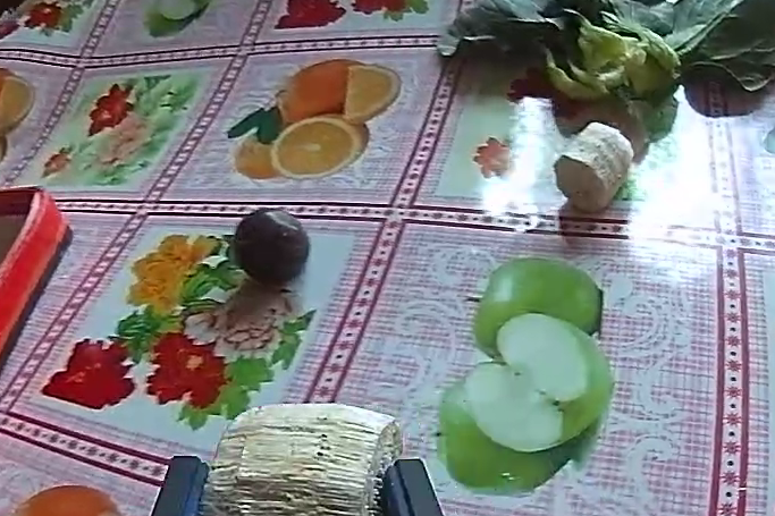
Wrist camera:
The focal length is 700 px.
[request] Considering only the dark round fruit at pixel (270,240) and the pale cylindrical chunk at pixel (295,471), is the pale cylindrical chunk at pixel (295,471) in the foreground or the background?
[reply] the foreground
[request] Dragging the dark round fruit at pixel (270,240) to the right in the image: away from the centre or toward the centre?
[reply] toward the centre
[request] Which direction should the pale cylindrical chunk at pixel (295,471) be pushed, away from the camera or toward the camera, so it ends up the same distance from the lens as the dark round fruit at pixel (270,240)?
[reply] away from the camera
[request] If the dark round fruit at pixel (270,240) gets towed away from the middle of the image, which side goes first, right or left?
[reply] left
